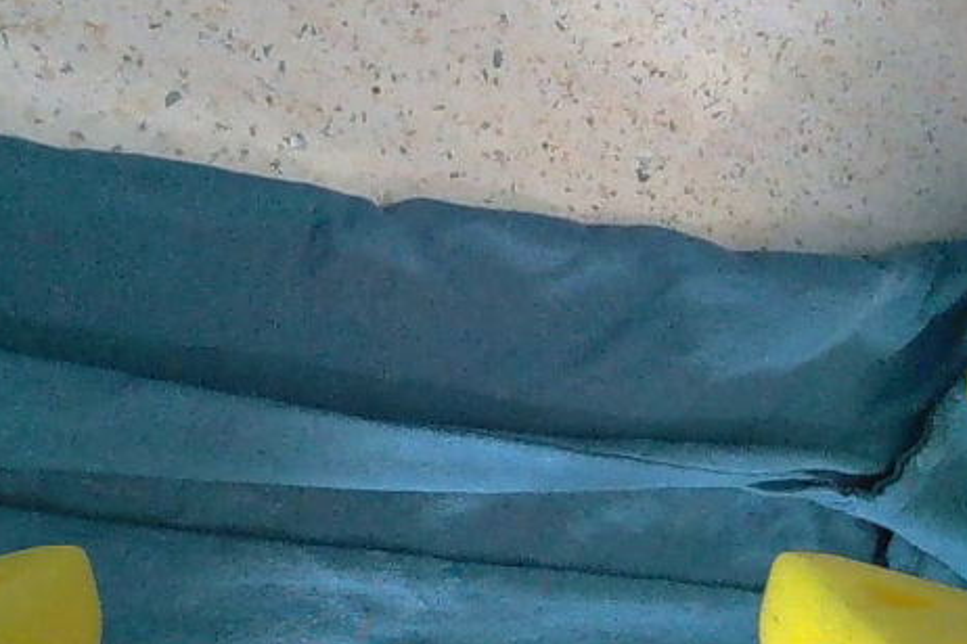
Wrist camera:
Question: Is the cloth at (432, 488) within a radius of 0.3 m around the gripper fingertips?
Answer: Yep.

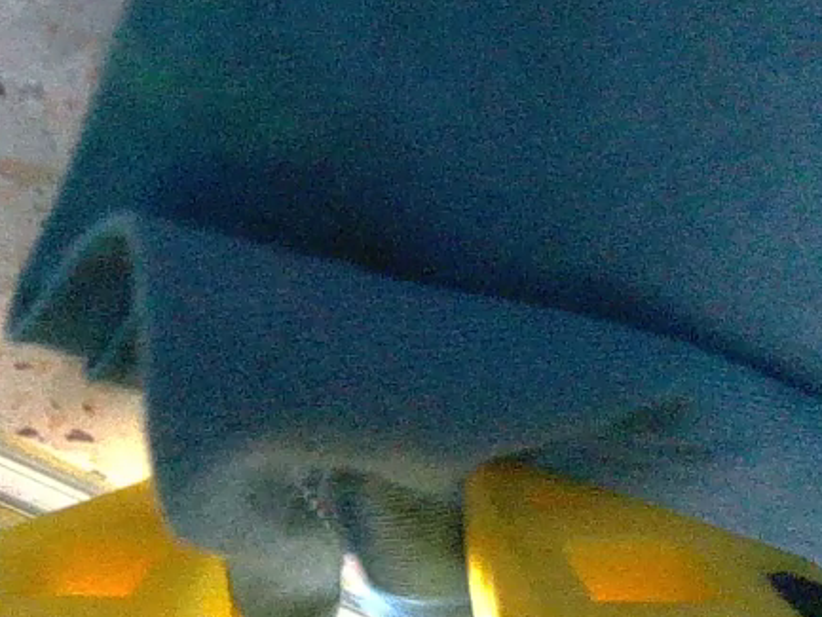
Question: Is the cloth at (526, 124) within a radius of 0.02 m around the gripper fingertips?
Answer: Nope.

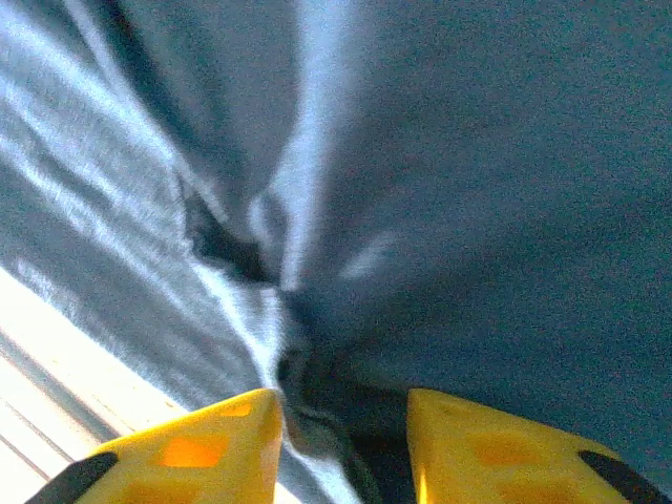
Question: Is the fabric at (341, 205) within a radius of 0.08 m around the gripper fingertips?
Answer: Yep.

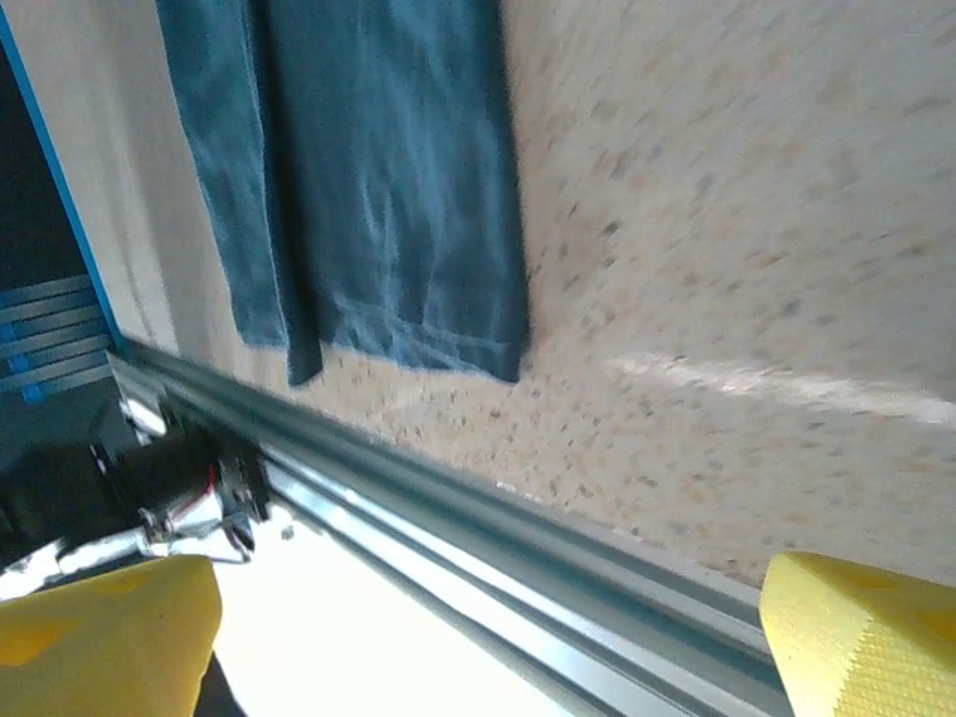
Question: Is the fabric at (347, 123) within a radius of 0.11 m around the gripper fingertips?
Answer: Nope.

